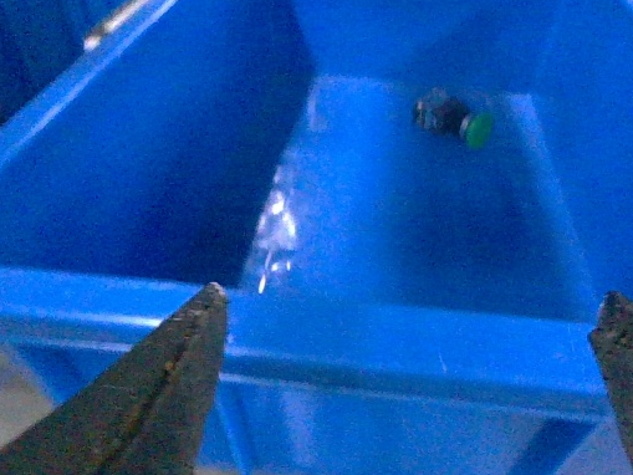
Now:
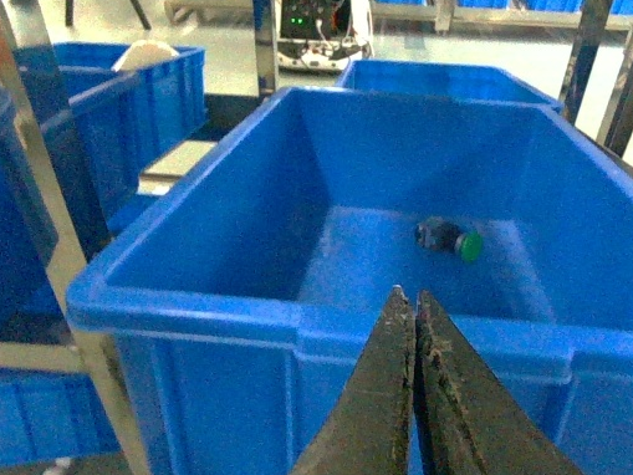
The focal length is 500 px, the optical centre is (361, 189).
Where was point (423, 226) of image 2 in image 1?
[423, 103]
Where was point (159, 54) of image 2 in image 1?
out of view
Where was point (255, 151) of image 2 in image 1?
[203, 9]
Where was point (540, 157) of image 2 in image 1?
[574, 17]
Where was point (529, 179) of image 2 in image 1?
[555, 45]
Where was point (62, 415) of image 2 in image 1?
hidden
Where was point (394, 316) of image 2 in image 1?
on the gripper
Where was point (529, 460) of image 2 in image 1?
on the gripper
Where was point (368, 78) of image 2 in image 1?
out of view
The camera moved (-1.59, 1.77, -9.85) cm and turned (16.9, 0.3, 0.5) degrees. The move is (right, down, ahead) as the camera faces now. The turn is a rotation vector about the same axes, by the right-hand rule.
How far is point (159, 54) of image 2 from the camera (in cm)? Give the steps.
Match in image 1: out of view, so can't triangulate
Depth ≈ 98.4 cm
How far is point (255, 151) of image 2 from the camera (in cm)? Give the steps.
Match in image 1: (203, 9)
Lens distortion: small
Corrected for the turn = (203, 9) rotated by (-16.9, -0.3, -0.5) degrees = (208, 165)
Shift in x = 208 - 255 = -47 px
Pixels from centre = 208 - 361 = -153 px
Depth = (focal length × move right - pixels from centre × move ahead) / shift = (500 × (-1.59) - (-153) × (-9.85)) / (-47) = (-795 - 1507.05) / (-47) = -2302.05 / (-47) = 49.0 cm
